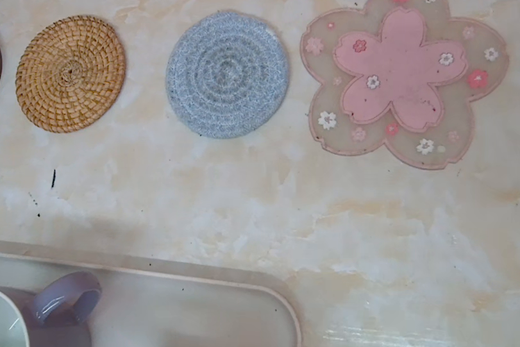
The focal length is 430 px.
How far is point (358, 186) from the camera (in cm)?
32.5
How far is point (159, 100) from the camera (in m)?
0.375
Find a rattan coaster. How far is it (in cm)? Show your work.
Location: (72, 64)
Edge pixels: (27, 116), (114, 30)
Apparent size = √((114 − 27)² + (116 − 30)²) = 122 px
Physical size ≈ 10.8 cm
Distance from the camera = focal length × physical size / apparent size = 430 × 10.8 / 122 = 38.1 cm
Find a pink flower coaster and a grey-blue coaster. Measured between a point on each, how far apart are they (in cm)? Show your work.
Pink flower coaster: at (401, 61), depth ≈ 33.9 cm
Grey-blue coaster: at (226, 77), depth ≈ 36.2 cm
Difference across the image ≈ 13.8 cm
Depth difference = 36.2 − 33.9 = 2.3 cm
Total distance = √(difference across the image² + depth difference²) = √(13.8² + 2.3²) = 14.0 cm
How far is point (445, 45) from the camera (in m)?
0.336
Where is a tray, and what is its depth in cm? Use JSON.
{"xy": [175, 312], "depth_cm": 32.7}
